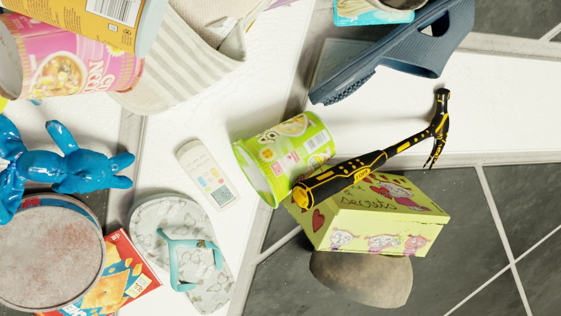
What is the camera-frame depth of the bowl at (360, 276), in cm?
85.6
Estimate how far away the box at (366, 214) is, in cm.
81.1
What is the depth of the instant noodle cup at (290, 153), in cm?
70.5
